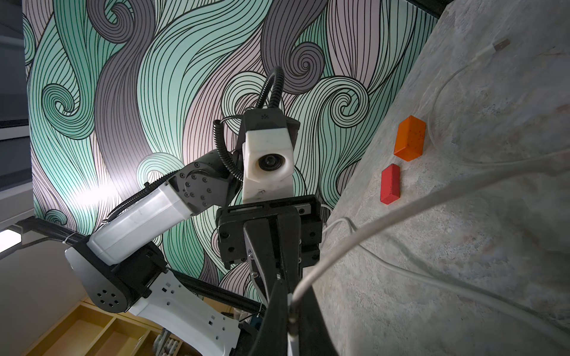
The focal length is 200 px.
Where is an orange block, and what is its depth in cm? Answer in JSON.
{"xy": [408, 149], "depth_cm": 29.9}
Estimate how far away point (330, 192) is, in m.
0.62
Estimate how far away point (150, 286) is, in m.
0.36
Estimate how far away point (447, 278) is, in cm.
19.3
